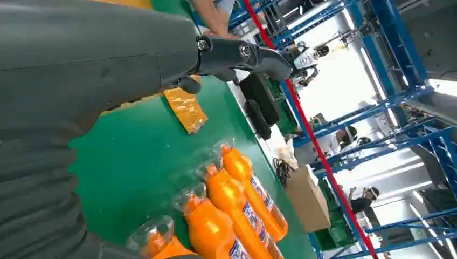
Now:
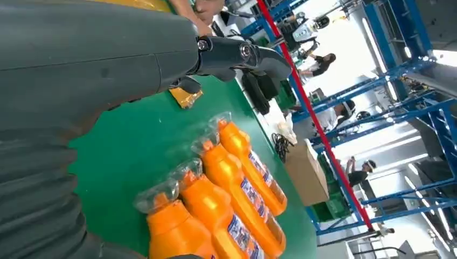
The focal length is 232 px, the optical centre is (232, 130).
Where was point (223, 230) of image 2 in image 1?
[225, 254]
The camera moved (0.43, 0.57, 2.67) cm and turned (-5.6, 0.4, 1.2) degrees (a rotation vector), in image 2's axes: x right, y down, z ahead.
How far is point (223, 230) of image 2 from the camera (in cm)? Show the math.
Same point in image 1: (225, 254)
Lens distortion: small
Corrected for the turn = (225, 254) rotated by (5.6, -0.4, -1.2) degrees = (226, 226)
Disparity in y = 226 − 230 = -4 px, too small to triangulate
Depth by eye ≈ 35.4 cm
